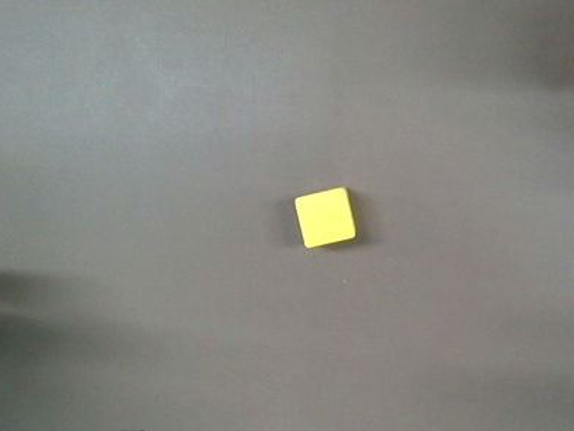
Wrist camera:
### how far the block seen at <326, 218> from pixel <121, 64>
Round it. Spell it out.
Twenty-seven centimetres

### At what distance from the camera does pixel <560, 211> appear? Round it. Spell it out.
Fifty-four centimetres

### Give the 3D distance separating pixel <464, 25> and pixel <255, 267>. Round it. Spell it out.
Thirty-three centimetres

### Distance to pixel <10, 93> exceeds distance to the block seen at <326, 218> by how much? Round it. Spell it out.
Nine centimetres

### Need depth of pixel <121, 64> from the camera. Round it. Spell it out.
Sixty-one centimetres

